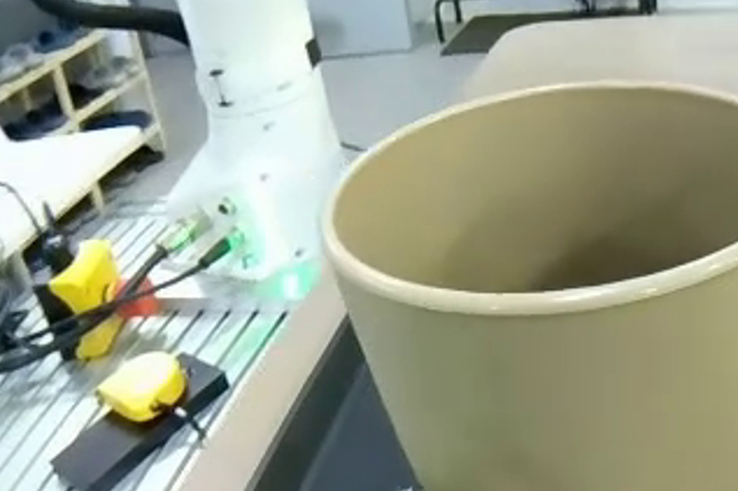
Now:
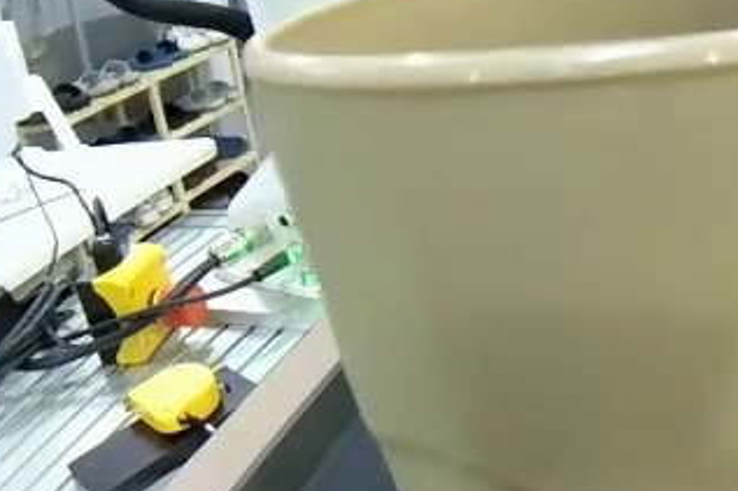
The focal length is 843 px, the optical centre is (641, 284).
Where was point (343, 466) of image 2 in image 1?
[341, 439]
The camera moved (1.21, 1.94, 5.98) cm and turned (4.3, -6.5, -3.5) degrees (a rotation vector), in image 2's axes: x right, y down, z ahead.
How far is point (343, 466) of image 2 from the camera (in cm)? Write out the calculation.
In image 1: (341, 439)
Lens distortion: too large to triangulate
Estimated depth ≈ 27.0 cm
